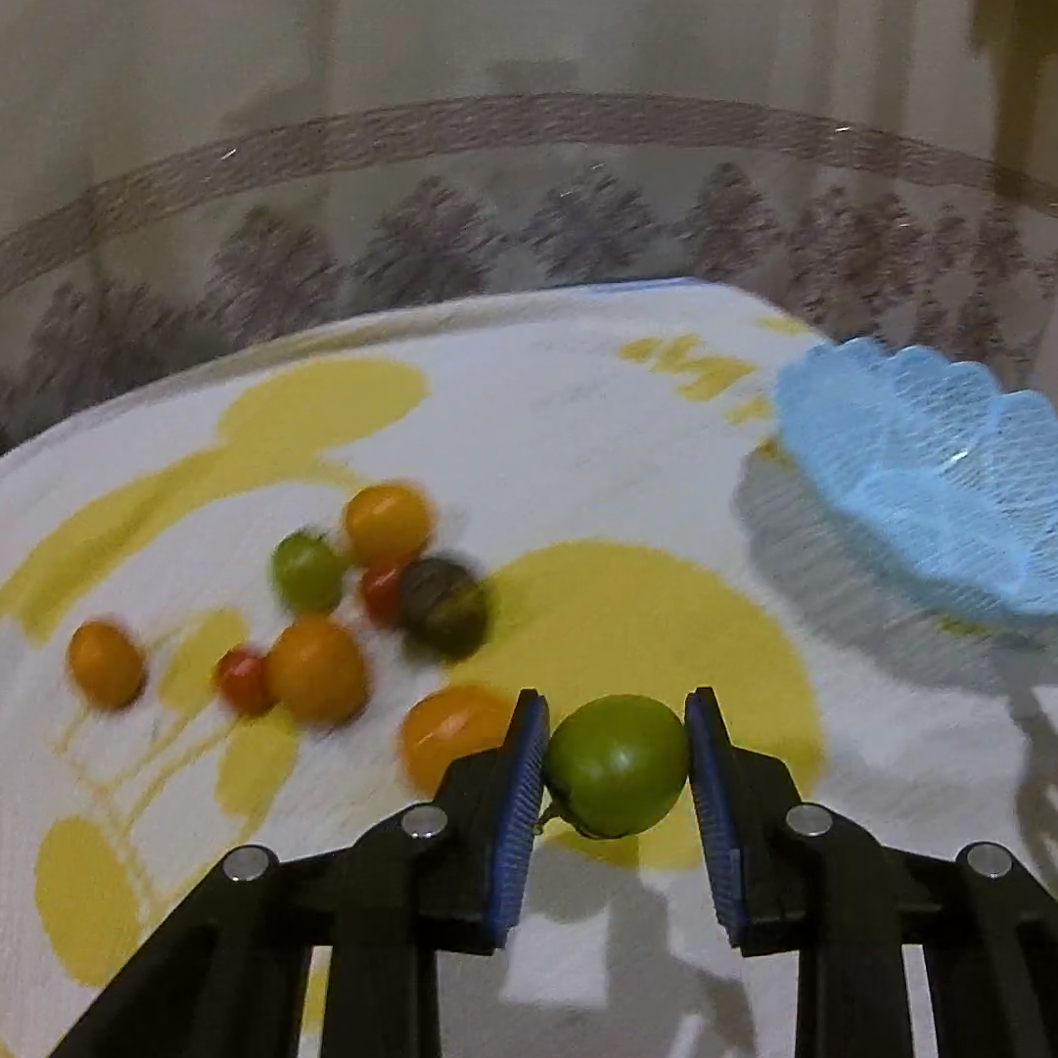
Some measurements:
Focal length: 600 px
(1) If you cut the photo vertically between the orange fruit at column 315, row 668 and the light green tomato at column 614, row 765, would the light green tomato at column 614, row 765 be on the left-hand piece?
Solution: No.
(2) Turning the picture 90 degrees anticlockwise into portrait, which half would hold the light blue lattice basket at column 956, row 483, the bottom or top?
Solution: Top.
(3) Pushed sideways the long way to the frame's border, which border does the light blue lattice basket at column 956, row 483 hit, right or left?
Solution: Left.
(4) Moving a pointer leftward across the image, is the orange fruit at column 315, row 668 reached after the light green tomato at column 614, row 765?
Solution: Yes.
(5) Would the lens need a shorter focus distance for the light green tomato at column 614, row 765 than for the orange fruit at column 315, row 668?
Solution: Yes.
